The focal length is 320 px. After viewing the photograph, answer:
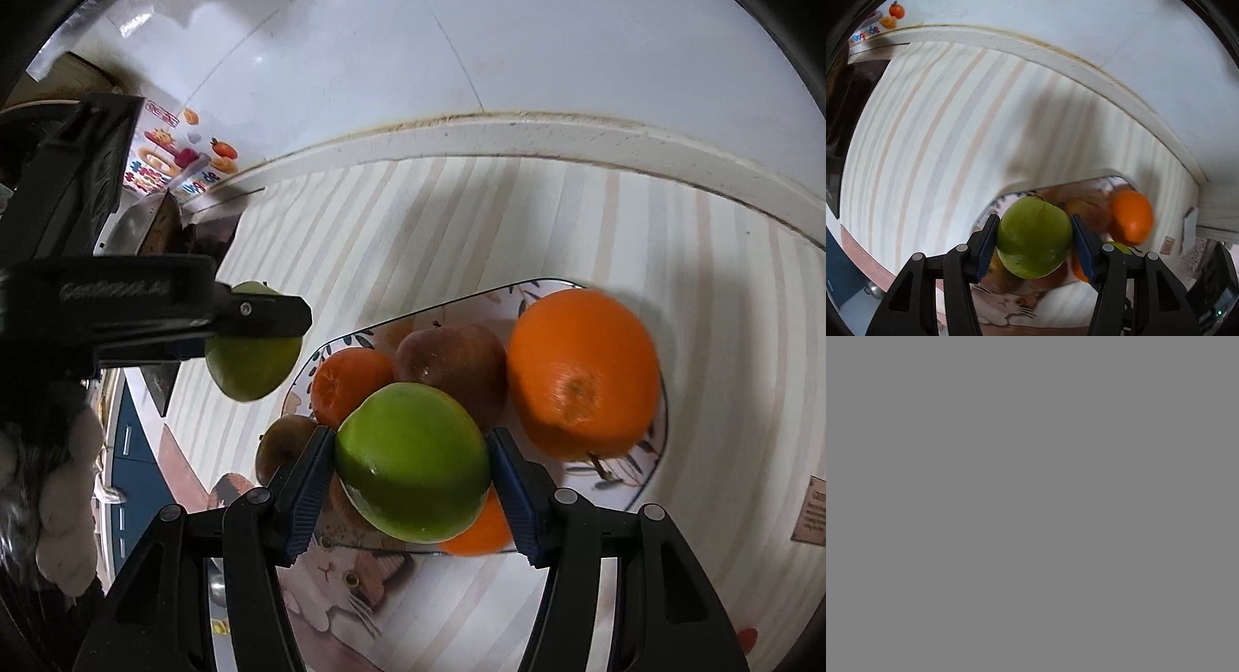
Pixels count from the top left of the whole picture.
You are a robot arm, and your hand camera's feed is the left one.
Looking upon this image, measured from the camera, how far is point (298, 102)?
0.276m

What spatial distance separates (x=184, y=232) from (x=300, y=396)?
0.477 metres

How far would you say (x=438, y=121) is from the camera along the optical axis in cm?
25.7

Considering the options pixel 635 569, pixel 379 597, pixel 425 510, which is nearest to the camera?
pixel 635 569

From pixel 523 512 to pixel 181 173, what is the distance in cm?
86.4

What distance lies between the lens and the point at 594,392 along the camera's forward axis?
0.109m

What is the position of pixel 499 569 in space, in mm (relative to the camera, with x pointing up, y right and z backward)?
(-144, 58, -169)

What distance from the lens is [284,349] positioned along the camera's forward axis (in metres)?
0.149

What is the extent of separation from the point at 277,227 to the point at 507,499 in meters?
0.450

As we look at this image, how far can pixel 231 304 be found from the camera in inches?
4.47

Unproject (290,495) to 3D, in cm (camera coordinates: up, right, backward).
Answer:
(-3.7, -3.1, -7.3)

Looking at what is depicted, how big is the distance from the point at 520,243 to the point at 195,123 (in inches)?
20.88

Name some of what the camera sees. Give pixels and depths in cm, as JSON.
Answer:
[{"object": "plate", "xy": [653, 466], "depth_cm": 12.5}]

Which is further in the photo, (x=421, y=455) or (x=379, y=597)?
(x=379, y=597)

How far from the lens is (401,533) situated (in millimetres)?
93

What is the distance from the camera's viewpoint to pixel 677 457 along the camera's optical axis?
0.138 metres

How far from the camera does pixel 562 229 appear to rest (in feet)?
0.711

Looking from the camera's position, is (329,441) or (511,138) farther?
(511,138)
